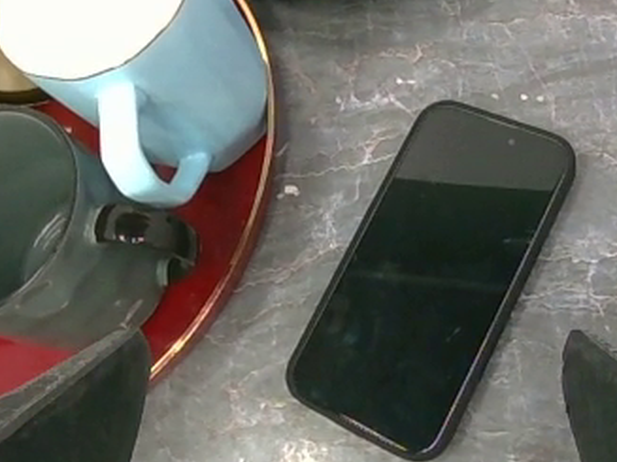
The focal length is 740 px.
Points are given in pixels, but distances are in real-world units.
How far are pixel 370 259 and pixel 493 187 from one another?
0.061 meters

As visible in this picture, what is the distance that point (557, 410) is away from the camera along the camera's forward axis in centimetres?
28.4

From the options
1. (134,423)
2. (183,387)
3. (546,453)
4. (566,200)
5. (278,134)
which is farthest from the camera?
(278,134)

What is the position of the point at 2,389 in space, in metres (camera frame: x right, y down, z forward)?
(-0.148, 0.077, 0.366)

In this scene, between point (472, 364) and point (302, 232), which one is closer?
point (472, 364)

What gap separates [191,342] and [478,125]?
0.518 feet

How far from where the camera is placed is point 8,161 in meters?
0.328

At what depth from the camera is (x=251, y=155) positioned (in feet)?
1.189

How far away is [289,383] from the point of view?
31.3 cm

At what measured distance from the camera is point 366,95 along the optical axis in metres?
0.361

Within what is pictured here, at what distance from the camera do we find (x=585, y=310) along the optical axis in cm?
29.3

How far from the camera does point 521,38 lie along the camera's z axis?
1.130 feet

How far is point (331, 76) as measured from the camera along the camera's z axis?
371 mm

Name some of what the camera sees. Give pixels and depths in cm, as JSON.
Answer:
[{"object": "black phone", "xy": [433, 274], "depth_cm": 30.8}]

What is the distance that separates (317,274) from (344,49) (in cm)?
11.8

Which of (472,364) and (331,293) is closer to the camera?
(472,364)

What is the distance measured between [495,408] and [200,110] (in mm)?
170

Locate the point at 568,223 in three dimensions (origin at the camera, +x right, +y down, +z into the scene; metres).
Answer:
(0.111, -0.003, 0.307)
